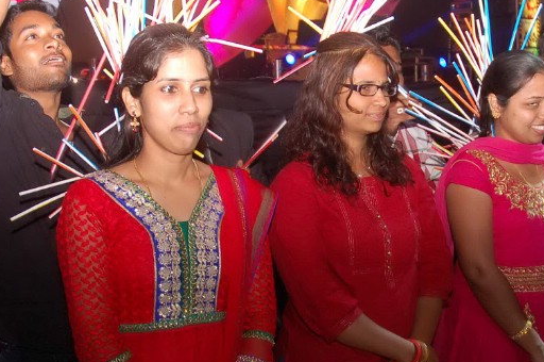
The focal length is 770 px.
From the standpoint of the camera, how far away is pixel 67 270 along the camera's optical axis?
4.95 ft

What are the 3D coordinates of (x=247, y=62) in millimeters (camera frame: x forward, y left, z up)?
(5887, 181, 887)

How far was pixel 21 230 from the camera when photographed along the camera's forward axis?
1909 mm

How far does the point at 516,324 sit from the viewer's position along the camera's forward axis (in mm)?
2014

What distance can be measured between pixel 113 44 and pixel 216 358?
0.72 meters

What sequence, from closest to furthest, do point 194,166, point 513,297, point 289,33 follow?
point 194,166 < point 513,297 < point 289,33

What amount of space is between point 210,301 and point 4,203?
632 millimetres

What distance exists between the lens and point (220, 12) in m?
5.95

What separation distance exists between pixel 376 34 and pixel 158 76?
4.41 ft

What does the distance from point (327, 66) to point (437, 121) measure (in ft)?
3.05

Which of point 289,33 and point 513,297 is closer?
point 513,297

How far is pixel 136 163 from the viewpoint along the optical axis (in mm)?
1621

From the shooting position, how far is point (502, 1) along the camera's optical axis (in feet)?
29.9

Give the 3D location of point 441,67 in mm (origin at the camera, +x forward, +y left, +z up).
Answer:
(6622, -1465, 977)

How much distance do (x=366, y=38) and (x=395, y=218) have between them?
0.44 meters

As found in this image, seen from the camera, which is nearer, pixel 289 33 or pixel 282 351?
pixel 282 351

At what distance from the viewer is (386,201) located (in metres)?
1.86

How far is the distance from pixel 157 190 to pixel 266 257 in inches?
11.4

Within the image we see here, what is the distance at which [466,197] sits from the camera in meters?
2.03

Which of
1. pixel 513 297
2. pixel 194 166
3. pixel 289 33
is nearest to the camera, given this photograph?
pixel 194 166

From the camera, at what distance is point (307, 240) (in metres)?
1.78

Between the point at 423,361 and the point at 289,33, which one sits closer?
the point at 423,361

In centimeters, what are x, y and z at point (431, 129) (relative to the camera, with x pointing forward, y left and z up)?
(288, -60, 19)
